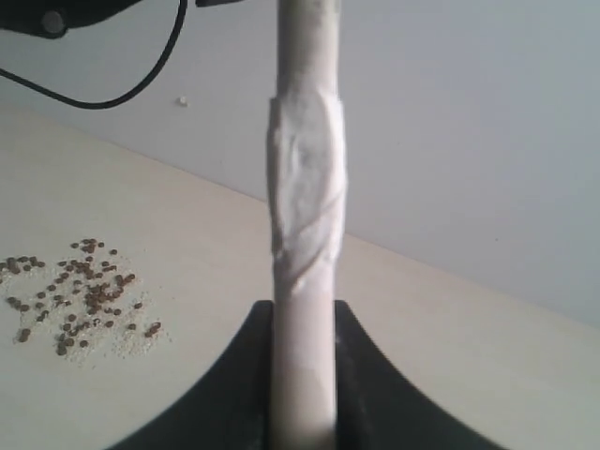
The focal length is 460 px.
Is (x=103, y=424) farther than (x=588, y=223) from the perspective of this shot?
No

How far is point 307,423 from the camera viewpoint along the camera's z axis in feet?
0.254

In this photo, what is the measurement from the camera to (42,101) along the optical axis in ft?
3.115

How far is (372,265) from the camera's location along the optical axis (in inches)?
28.31

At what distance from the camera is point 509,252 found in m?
0.678

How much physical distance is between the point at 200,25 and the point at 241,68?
9.5cm

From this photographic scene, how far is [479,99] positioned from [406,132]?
4.15 inches

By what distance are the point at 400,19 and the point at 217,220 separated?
0.399 m

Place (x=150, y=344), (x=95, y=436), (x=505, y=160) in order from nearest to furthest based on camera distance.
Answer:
(x=95, y=436) → (x=150, y=344) → (x=505, y=160)

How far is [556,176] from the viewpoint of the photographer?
23.98 inches

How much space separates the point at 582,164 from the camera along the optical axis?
0.590m

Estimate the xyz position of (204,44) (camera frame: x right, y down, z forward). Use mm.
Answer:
(-152, -264, 751)

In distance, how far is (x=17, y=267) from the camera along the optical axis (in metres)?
0.561

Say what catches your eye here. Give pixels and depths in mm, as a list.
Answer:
- beans [86,299]: 536 mm
- paint brush [306,205]: 80 mm

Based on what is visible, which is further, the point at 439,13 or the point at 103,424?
the point at 439,13

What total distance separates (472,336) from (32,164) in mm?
737

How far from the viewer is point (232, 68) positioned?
748 millimetres

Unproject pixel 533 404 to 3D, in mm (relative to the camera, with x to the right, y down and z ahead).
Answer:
(272, 228, 540)
